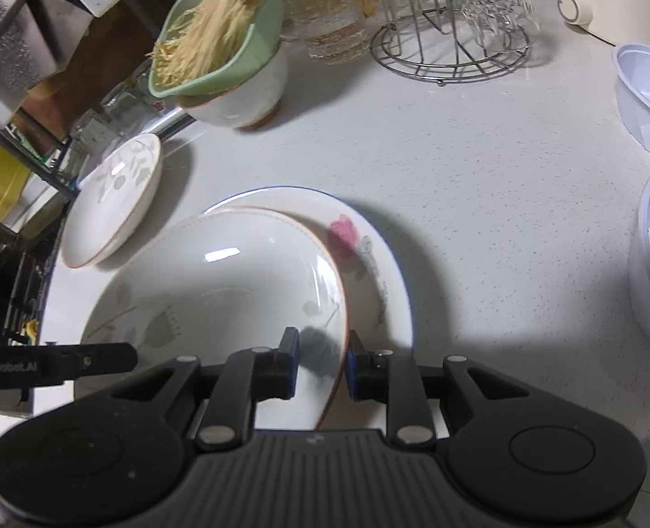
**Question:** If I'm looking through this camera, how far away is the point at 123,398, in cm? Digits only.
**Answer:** 6.6

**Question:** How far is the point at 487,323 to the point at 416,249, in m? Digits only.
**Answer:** 0.061

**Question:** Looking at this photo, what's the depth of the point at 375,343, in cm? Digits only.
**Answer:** 14.2

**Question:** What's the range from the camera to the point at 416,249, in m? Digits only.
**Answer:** 0.195

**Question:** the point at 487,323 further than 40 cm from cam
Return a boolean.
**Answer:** false

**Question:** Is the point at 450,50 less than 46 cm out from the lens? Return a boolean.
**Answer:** true

